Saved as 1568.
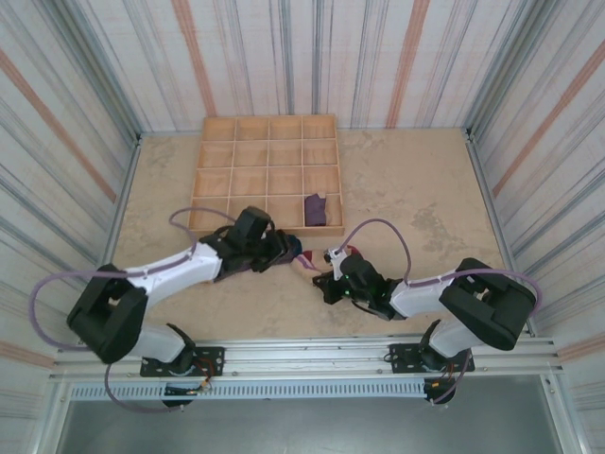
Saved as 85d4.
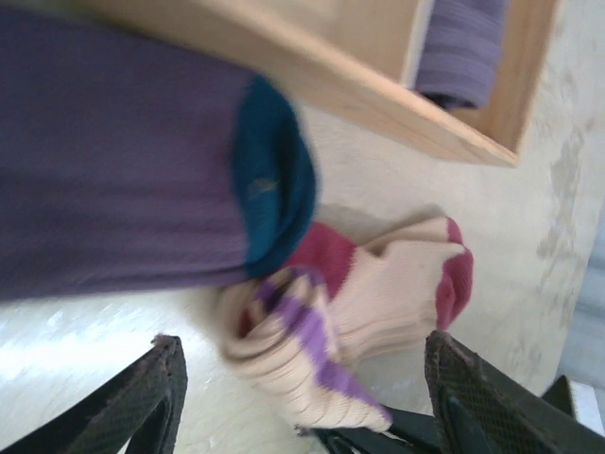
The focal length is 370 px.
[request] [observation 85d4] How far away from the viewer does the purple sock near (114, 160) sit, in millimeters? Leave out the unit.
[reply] 113
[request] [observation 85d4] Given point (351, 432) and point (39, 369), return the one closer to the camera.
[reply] point (39, 369)
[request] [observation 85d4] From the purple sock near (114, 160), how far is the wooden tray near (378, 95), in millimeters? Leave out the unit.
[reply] 90
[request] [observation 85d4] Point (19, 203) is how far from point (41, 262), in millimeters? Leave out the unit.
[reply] 18
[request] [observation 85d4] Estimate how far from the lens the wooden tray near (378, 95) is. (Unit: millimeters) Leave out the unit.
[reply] 129
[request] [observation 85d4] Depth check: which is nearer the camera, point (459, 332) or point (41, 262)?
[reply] point (41, 262)
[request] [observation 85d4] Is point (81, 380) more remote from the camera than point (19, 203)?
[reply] yes
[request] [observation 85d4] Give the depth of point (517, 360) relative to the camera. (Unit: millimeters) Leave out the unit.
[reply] 428
